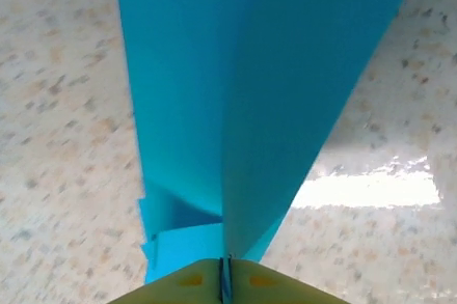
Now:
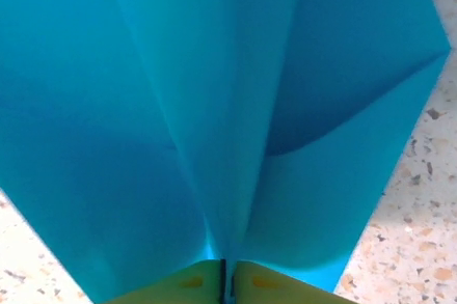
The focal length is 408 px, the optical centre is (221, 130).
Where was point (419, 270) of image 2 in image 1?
out of view
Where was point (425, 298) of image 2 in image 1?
out of view
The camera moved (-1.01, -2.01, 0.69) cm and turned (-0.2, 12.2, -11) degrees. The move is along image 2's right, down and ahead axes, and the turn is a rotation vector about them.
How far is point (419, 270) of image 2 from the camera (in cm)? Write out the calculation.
In image 1: out of view, so can't triangulate
Estimated depth ~ 10.5 cm
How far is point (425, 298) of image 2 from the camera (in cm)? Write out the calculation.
In image 1: out of view, so can't triangulate
Estimated depth ~ 10.9 cm
